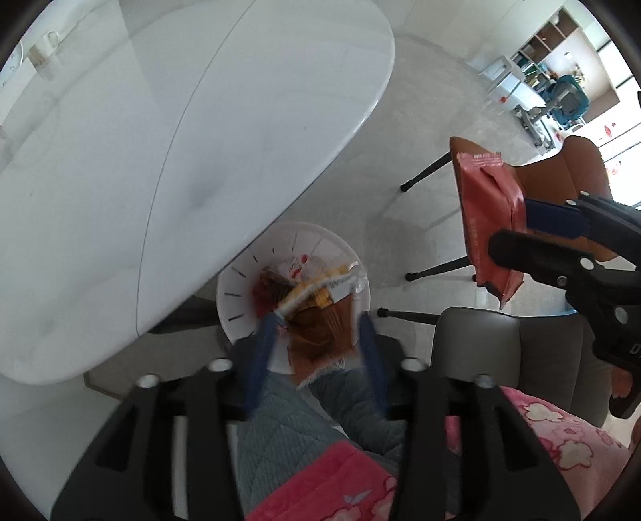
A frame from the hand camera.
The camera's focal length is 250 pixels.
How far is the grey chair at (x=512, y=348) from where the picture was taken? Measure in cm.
56.8
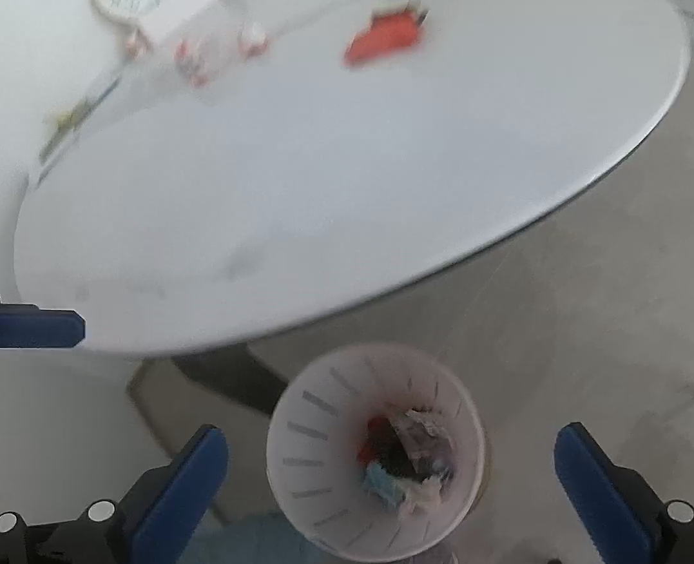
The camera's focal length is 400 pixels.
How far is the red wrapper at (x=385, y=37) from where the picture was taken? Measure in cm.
34.7
